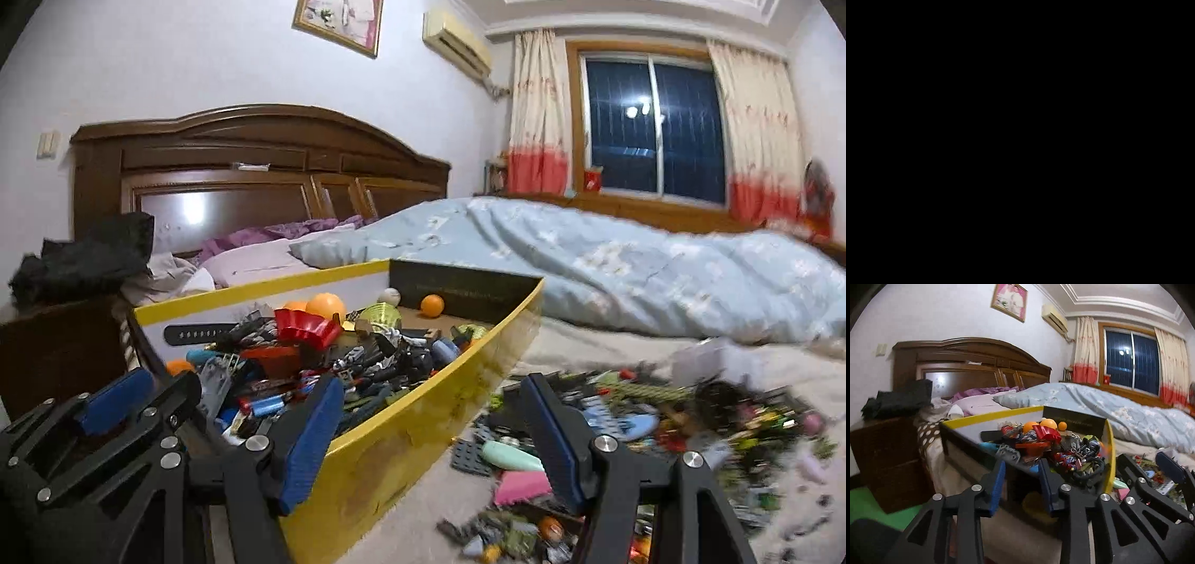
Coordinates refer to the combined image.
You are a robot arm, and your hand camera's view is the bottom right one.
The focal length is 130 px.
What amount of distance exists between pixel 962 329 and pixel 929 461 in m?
1.13

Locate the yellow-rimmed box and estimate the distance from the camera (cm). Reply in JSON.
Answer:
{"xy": [988, 416], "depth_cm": 37.2}

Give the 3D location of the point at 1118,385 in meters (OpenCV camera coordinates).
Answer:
(2.024, -0.918, 2.166)

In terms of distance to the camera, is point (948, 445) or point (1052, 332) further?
point (1052, 332)

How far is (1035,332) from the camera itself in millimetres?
1572

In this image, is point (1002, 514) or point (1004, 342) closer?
point (1002, 514)

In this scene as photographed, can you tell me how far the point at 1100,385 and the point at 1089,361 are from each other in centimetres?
51.6

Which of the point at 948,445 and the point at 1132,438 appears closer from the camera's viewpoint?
the point at 948,445

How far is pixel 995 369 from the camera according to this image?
114.4 centimetres

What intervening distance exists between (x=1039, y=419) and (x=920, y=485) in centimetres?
73.4

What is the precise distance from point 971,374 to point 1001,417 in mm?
750

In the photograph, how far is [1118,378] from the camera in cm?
213.5

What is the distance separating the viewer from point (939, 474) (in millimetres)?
256

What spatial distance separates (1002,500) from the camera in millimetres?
169

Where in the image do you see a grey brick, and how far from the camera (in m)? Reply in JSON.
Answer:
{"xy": [1008, 452], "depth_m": 0.218}

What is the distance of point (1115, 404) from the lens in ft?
2.21

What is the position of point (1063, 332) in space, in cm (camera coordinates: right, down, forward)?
(83.4, -195.8, 210.2)

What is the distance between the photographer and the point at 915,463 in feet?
1.58

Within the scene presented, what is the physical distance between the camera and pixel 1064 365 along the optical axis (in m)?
2.53
